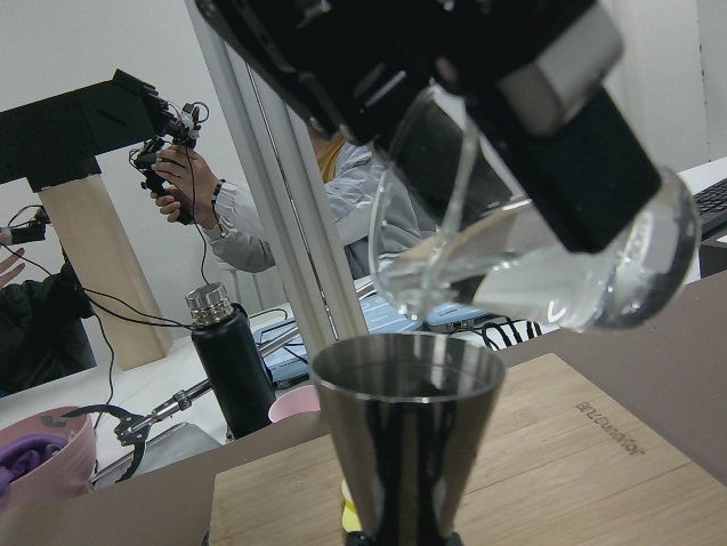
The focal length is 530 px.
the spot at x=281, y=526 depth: 0.387 m
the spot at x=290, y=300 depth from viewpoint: 0.484 m
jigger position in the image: x=408, y=439
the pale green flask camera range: not in this picture
